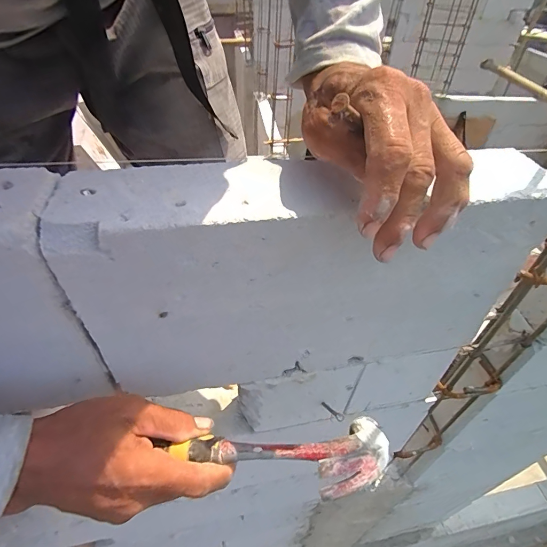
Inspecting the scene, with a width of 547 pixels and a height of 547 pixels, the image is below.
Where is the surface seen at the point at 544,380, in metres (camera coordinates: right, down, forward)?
(0.385, 0.152, 0.490)

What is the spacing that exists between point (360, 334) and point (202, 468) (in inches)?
6.99

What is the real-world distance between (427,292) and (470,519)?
1.648m

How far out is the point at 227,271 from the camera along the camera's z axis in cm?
24.7

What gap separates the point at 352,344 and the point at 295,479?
1.243 feet

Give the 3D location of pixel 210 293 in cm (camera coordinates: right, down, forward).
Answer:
(-4.5, 1.5, 25.9)

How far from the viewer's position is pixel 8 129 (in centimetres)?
41.5

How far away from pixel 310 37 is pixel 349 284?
17.5cm

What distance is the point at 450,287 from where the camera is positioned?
0.310 m

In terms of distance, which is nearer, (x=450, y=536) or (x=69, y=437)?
(x=69, y=437)

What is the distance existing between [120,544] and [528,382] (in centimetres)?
77.6

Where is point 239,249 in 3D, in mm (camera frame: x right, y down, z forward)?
(-22, -16, 235)

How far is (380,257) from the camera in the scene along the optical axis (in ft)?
0.678

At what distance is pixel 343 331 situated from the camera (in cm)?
32.9

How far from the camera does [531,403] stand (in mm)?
548

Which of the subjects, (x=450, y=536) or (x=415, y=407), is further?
(x=450, y=536)

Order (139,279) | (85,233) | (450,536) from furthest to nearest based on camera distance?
(450,536)
(139,279)
(85,233)

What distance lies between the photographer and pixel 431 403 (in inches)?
19.24

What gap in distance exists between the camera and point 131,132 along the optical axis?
1.597 feet

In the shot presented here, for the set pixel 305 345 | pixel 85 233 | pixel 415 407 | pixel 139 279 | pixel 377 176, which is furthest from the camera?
pixel 415 407

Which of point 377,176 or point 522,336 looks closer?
point 377,176

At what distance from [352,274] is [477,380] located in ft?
1.271

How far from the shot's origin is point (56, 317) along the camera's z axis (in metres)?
0.251
